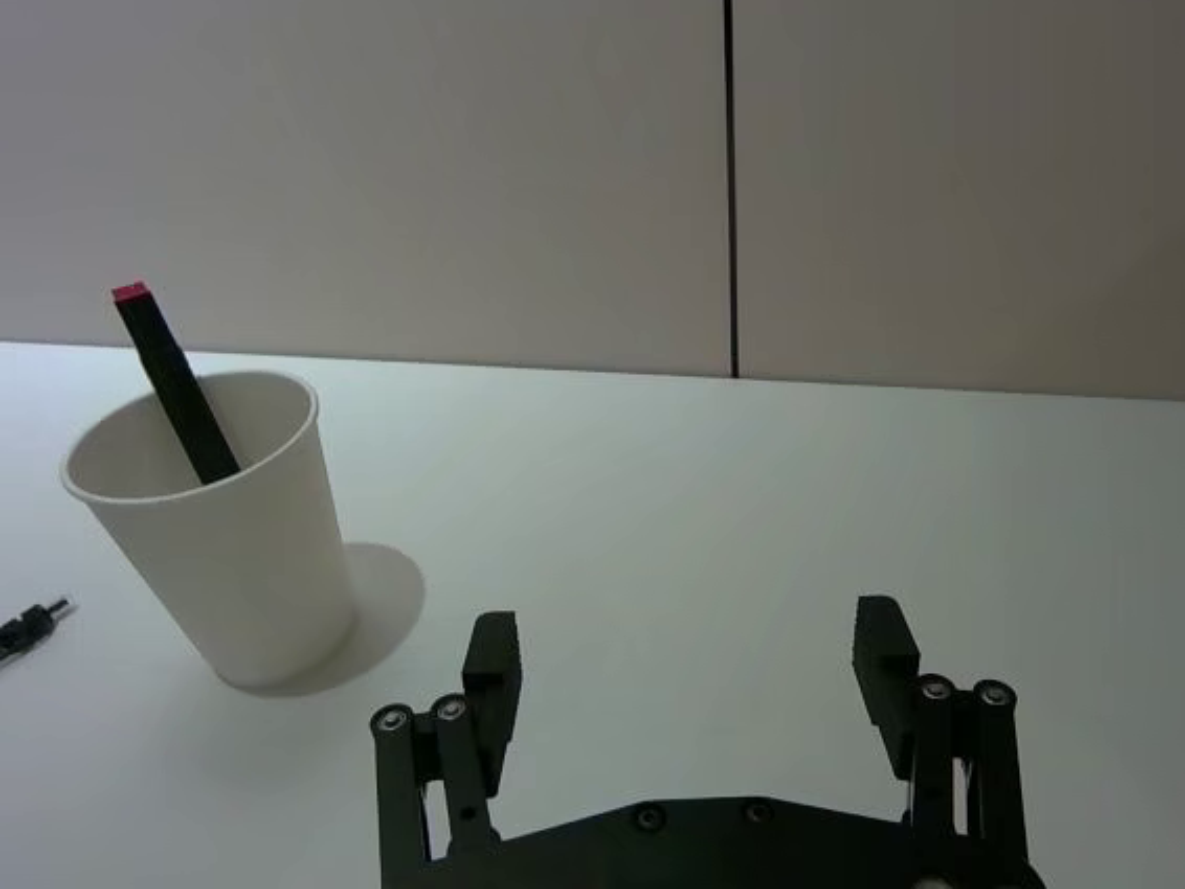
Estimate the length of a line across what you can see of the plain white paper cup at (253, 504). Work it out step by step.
Real span ≈ 7.9 cm
Edge pixels: (151, 589), (321, 450)
Span in pixels = √((321 - 151)² + (589 - 450)²) = 220 px
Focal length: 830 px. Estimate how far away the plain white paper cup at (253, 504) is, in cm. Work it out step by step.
Distance from the camera = focal length × real span / span in pixels = 830 × 7.9 / 220 = 29.8 cm
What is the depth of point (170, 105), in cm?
50.5
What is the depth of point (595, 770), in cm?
31.4
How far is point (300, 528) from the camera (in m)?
0.317
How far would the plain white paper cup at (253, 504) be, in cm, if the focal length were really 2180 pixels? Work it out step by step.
Distance from the camera = focal length × real span / span in pixels = 2180 × 7.9 / 220 = 78.3 cm
